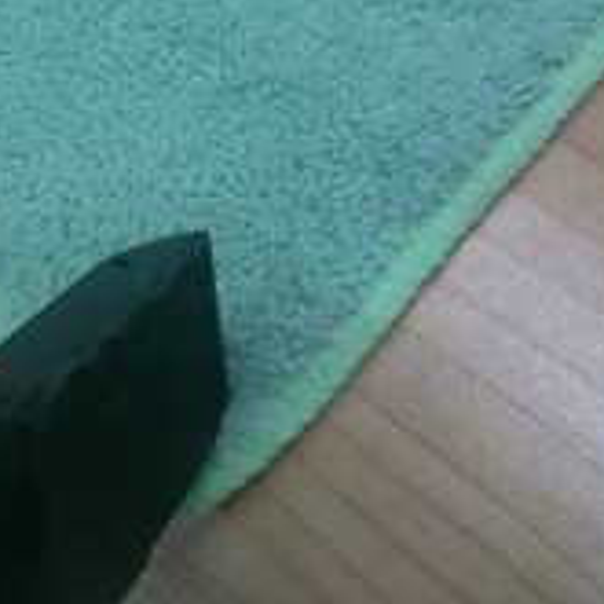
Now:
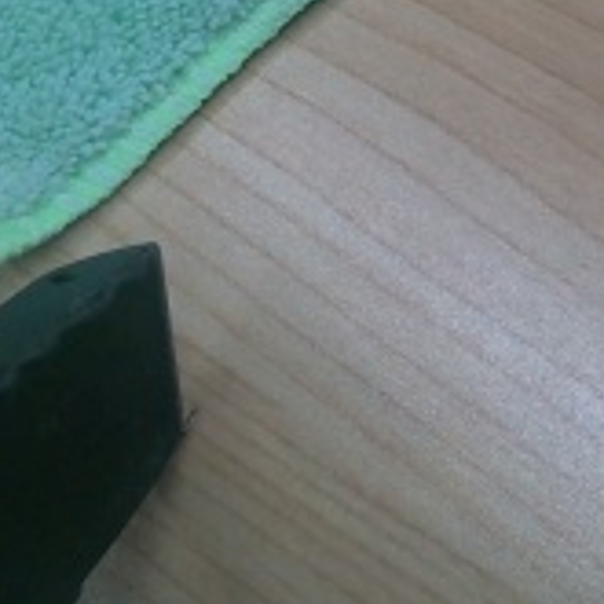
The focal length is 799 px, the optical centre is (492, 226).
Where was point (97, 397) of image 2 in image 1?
on the gripper
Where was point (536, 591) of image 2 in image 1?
out of view
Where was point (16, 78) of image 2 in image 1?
hidden
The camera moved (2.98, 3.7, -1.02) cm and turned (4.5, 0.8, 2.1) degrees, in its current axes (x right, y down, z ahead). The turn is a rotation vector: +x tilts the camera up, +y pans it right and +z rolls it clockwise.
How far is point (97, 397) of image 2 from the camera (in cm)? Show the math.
Match in image 1: it moves with the camera, so can't triangulate
Estimated depth ≈ 6.9 cm
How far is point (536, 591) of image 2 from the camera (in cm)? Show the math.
Match in image 1: out of view, so can't triangulate
Estimated depth ≈ 8.8 cm
